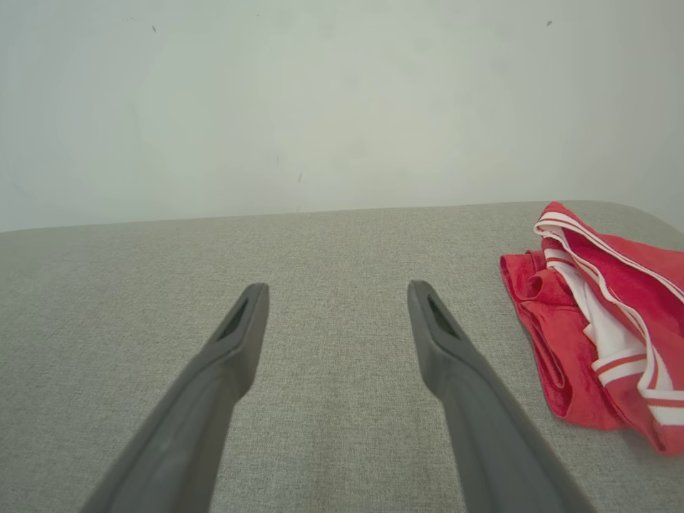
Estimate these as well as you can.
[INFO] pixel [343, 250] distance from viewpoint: 35 centimeters
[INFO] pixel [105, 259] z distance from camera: 39 centimeters
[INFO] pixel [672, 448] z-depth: 14 centimeters
